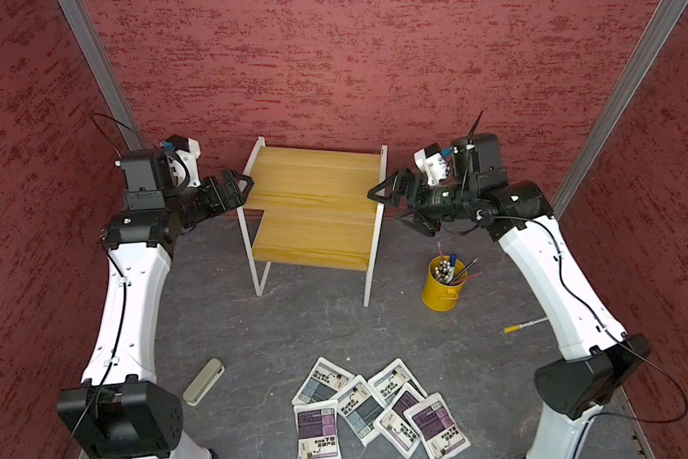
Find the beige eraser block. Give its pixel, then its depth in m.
(207, 379), 0.872 m
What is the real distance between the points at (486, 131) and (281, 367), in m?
0.79
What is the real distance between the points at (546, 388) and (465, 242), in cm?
69.8
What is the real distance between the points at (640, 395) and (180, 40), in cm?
129.2
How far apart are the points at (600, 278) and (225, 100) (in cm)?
105.9
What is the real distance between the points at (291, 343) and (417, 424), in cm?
34.5
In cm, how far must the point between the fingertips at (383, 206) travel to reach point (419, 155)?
11.2
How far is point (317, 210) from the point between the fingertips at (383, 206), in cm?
13.9
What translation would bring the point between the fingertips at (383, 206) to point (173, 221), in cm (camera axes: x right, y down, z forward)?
-31.9, 4.4, -17.7
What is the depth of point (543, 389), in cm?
54.1
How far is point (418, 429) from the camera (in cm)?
81.7
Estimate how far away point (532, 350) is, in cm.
96.6
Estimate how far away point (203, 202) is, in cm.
66.3
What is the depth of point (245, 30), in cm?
84.1
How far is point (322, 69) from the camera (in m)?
0.90
